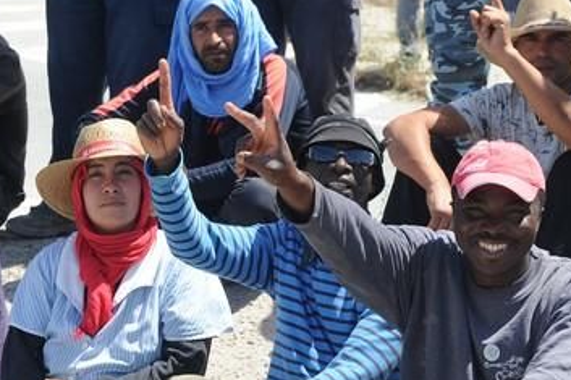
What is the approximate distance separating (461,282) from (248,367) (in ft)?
6.52

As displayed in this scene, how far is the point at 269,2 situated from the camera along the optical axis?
24.0 ft

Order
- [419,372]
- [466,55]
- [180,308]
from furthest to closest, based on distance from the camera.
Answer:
[466,55], [180,308], [419,372]

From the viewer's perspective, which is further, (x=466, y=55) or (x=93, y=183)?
(x=466, y=55)

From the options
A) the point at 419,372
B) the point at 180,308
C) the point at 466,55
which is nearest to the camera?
the point at 419,372

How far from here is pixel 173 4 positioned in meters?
7.36

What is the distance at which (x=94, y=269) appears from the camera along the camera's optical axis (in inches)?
212

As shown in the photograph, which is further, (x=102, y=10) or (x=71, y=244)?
(x=102, y=10)

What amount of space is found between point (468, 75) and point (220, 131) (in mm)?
1092

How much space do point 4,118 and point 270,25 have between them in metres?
1.20

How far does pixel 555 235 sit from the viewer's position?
5588 millimetres

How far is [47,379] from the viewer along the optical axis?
209 inches

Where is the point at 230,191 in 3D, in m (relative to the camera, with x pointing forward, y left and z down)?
(6.58, 0.21, 0.01)

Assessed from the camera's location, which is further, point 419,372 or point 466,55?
point 466,55

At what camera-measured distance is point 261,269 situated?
501 centimetres

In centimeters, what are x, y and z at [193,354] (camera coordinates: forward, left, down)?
(529, 28, 49)

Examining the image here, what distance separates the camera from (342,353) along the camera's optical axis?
4785 mm

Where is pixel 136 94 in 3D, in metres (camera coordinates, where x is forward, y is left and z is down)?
(6.75, 0.57, -0.37)

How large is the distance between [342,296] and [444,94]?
2.39 m

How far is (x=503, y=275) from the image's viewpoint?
174 inches

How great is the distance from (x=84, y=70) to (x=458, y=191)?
3413mm

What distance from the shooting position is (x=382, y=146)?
6206 millimetres

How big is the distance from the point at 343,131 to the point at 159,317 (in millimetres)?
788
